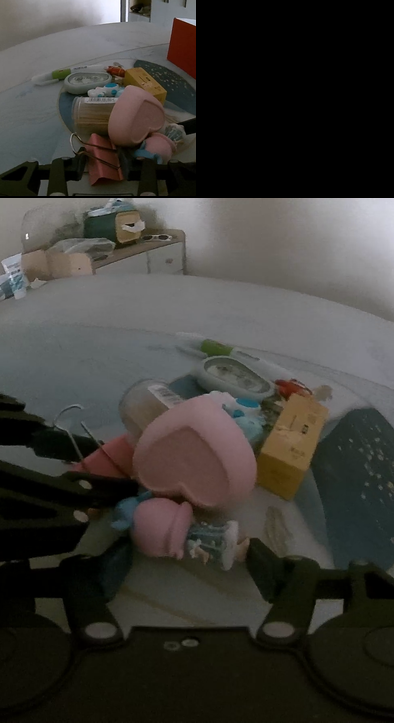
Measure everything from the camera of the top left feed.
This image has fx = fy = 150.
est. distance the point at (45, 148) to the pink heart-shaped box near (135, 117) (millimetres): 113
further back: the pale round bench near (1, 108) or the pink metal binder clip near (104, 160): pale round bench
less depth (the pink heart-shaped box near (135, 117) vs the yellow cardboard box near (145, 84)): pink heart-shaped box
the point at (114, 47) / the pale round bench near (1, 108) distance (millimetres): 294
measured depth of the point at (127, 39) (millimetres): 422
